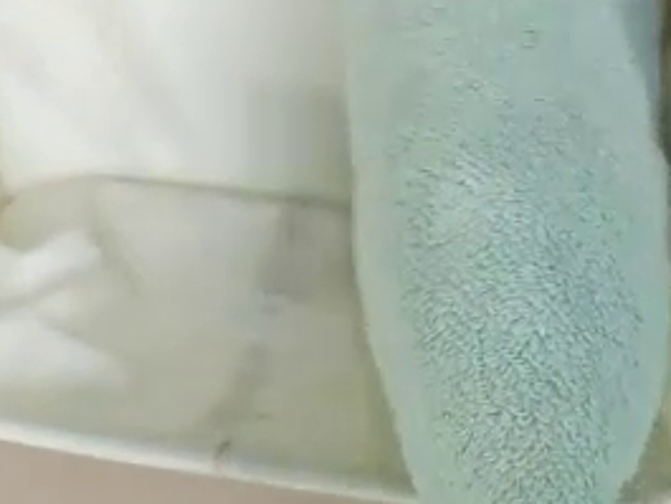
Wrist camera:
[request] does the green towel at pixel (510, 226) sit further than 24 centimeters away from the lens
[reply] No
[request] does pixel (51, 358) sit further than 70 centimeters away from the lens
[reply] No
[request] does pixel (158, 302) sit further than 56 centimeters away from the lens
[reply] No
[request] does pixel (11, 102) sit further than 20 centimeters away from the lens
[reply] Yes
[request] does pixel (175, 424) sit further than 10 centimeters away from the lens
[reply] Yes
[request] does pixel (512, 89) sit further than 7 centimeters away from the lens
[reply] Yes
